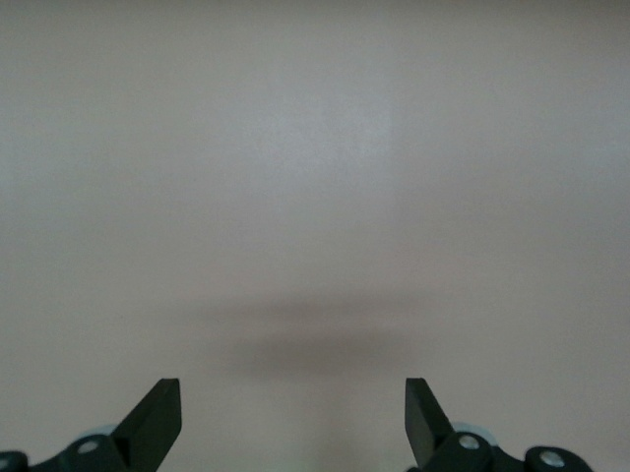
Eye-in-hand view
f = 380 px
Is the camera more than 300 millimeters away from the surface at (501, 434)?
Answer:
yes
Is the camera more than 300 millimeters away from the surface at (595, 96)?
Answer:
yes
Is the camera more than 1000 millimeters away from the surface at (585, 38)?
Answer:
no
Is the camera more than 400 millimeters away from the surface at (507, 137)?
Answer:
yes
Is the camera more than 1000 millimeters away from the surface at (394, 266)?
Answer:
no
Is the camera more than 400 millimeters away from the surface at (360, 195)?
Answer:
yes
